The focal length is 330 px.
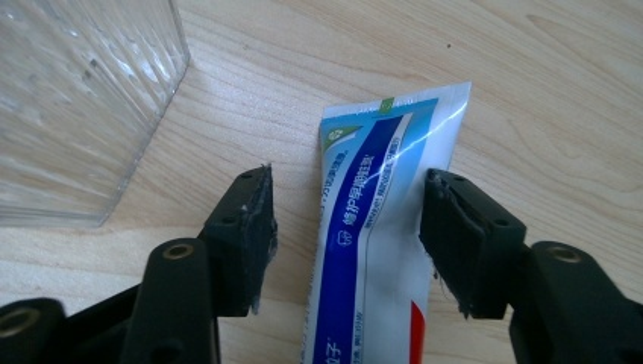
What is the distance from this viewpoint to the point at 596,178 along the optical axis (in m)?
0.159

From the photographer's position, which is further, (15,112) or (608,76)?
(608,76)

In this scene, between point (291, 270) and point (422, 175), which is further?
point (291, 270)

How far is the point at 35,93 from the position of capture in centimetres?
6.5

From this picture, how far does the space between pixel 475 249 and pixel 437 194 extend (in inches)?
0.73

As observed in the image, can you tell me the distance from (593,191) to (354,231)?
13.5cm

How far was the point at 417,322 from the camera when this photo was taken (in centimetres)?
10.5

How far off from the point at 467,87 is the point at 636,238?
12.9cm

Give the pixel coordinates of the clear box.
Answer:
(75, 97)

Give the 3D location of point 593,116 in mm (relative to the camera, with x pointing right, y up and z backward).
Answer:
(139, 34, -166)

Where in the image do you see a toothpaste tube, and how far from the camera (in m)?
[379, 228], 0.102 m

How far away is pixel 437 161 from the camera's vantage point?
103mm

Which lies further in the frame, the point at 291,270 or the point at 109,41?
the point at 291,270

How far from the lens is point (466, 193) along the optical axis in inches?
3.20

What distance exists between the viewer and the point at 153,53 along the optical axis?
0.102 metres

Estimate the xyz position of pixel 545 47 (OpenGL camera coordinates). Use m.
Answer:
(0.116, 0.070, -0.168)

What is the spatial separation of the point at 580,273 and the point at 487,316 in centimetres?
2.2

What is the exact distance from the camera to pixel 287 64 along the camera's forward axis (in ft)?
0.465

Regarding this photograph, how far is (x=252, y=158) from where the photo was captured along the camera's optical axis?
0.432ft
